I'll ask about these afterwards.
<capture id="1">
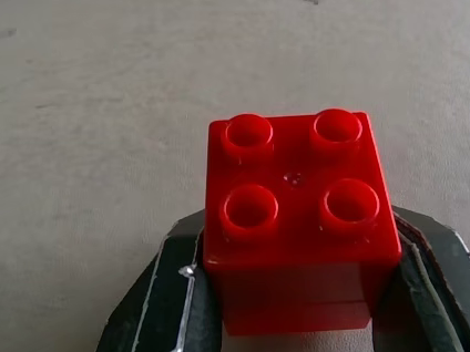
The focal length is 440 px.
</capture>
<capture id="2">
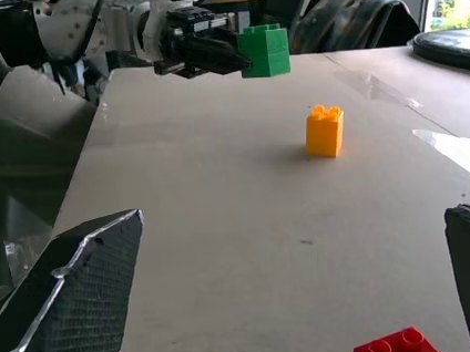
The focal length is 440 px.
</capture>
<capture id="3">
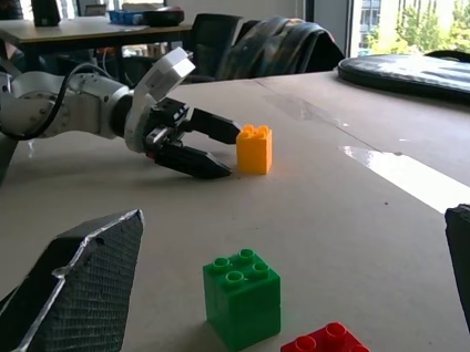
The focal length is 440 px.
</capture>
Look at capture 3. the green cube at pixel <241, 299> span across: 4.1 cm
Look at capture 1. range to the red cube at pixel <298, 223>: 7.2 cm
